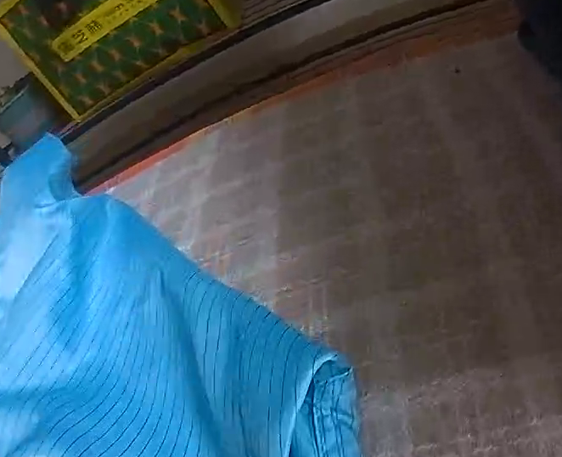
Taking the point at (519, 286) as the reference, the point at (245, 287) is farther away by 0.064 metres.
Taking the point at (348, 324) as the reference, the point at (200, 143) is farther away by 0.167 metres.
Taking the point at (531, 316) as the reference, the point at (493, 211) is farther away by 0.039 metres.
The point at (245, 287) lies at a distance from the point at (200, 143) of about 0.158 metres.
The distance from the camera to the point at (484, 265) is 0.181 metres.
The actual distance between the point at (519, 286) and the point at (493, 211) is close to 0.040 metres.
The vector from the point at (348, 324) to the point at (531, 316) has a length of 0.068 metres.
